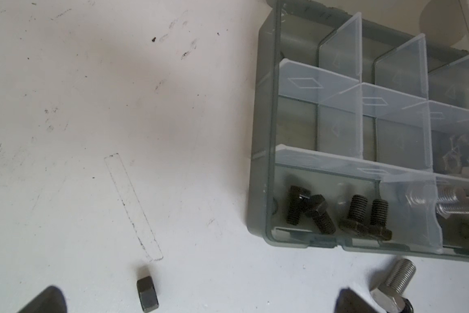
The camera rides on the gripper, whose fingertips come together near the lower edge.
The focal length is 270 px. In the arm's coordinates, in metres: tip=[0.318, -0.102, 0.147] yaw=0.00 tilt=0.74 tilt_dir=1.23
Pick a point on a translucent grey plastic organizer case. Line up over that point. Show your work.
Translucent grey plastic organizer case: pixel (419, 73)
Where the gripper would land: (151, 254)
Error right in the image ≈ 0.239 m
Error up in the image ≈ 0.150 m
Image right, in the arm's axes = (cos(yaw), sin(yaw)) = (cos(0.00), sin(0.00)) = (1.000, 0.000)
Image up, in the arm's axes = (-sin(yaw), cos(yaw)) = (0.000, 1.000)
Move = error right * image right + error up * image up = 0.239 * (1.000, 0.000) + 0.150 * (0.000, 1.000) = (0.239, 0.150) m
Target = tip + move = (0.318, -0.102) + (0.239, 0.150) = (0.557, 0.048) m
Distance to move = sqrt(0.239^2 + 0.150^2) = 0.282 m
Lined up to begin with (within 0.02 m)? 0.282 >= 0.02, so no
